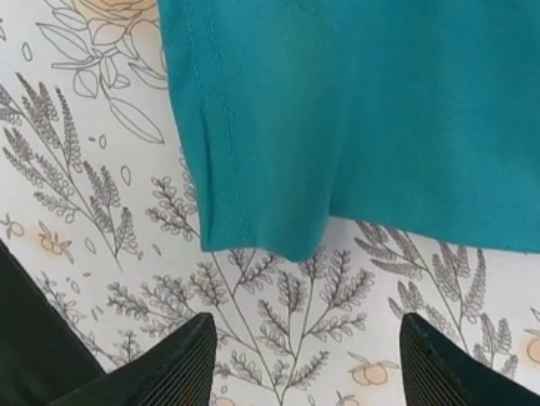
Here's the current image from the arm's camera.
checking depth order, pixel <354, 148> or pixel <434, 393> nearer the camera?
The closer one is pixel <434, 393>.
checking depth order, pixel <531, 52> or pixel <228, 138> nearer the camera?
The closer one is pixel <531, 52>.
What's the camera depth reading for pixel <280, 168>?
It's about 0.176 m away.
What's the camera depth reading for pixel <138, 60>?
Approximately 0.180 m.
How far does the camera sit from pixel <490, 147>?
Pixel <490, 147> sits about 0.157 m away.
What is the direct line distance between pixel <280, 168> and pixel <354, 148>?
About 0.023 m apart.
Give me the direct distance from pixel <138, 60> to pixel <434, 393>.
Looks like 0.130 m.
